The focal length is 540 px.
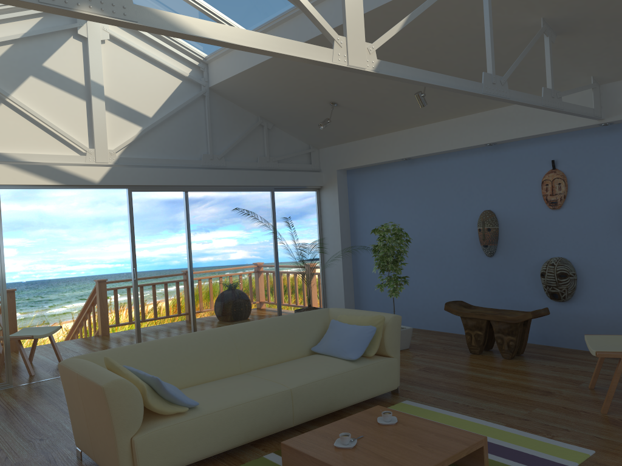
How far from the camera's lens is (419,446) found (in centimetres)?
284

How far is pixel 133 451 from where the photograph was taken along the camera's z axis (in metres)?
2.93

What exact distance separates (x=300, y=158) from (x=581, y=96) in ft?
12.6

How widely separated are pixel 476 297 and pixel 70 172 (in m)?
4.72

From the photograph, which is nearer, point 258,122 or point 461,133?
point 461,133

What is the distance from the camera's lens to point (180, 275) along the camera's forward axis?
6.52 metres

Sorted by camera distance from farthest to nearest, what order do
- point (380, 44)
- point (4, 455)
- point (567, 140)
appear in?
point (567, 140) → point (4, 455) → point (380, 44)

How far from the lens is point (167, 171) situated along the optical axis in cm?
637

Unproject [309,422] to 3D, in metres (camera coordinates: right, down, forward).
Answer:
(-0.01, 1.36, 3.87)

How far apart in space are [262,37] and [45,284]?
10.8 metres

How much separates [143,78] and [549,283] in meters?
5.03

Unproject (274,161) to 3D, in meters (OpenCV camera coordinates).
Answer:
(-0.50, -1.00, 7.45)

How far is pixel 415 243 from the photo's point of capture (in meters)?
6.97

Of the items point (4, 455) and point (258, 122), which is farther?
point (258, 122)

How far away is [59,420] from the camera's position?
4.24 m

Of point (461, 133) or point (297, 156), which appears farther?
point (297, 156)

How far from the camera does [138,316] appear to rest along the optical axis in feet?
20.1

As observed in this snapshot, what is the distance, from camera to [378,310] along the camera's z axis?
24.7 feet

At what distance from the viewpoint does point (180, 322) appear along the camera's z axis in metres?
6.50

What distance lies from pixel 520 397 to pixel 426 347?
183cm

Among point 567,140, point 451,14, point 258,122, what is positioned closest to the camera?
point 451,14

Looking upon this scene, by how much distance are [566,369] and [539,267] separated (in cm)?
125

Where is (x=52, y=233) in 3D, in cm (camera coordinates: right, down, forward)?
(-561, 2, 1169)
